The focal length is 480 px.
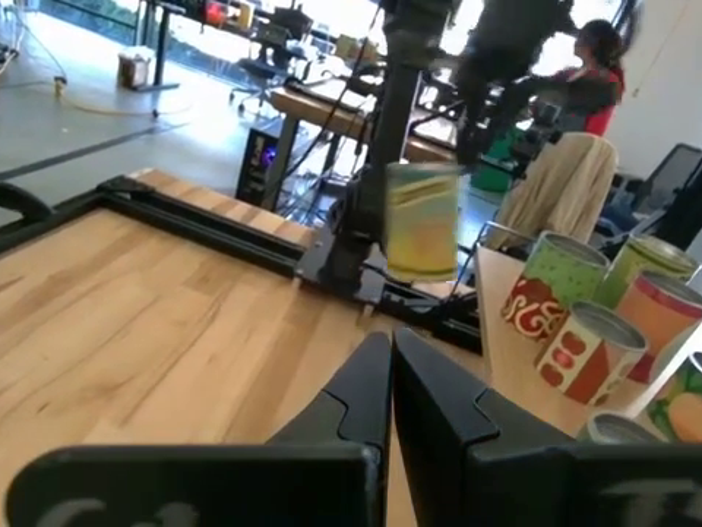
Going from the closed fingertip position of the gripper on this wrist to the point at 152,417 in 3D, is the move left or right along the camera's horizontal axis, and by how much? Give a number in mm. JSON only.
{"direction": "left", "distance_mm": 179}

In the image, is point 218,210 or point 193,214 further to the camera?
point 218,210

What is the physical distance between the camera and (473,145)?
1.322 ft

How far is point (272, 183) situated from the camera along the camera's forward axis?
6.848 feet

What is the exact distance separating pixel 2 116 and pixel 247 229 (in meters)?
3.06

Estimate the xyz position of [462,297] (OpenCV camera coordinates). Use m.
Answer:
(0.154, 0.048, 0.655)

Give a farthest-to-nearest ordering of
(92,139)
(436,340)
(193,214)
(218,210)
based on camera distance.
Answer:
(92,139), (218,210), (193,214), (436,340)

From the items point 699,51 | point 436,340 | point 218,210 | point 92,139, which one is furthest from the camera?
point 699,51

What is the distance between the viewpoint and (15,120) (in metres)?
2.88

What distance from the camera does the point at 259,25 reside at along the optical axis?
12.628 feet

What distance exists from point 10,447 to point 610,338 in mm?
448

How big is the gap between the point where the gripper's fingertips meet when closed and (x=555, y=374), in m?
0.31

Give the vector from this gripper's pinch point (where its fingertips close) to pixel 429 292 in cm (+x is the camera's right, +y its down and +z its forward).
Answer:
(11.3, 2.4, 63.3)

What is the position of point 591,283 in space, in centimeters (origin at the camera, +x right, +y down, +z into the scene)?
(20.3, 1.7, 40.1)

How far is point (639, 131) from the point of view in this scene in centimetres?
363.2

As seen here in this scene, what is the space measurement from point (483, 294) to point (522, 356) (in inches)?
3.71

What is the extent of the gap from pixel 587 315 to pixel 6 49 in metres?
4.59

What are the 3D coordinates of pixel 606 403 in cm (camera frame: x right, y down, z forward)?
(20.3, 11.1, 37.6)

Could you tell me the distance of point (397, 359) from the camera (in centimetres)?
8.9

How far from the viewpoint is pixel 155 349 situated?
473 mm

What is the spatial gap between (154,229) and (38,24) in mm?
5687

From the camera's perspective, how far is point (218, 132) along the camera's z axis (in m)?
3.95

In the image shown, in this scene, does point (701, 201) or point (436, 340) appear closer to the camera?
point (701, 201)

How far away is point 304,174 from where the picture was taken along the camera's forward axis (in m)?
2.93

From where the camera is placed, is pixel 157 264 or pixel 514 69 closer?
pixel 514 69

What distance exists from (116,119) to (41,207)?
10.953 ft

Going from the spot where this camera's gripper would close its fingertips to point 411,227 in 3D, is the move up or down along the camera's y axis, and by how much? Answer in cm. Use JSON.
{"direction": "up", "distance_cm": 5.2}
